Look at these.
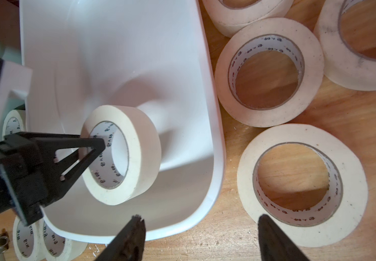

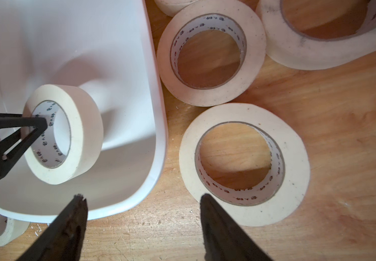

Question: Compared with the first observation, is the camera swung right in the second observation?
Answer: yes

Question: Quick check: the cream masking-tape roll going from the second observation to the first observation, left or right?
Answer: right

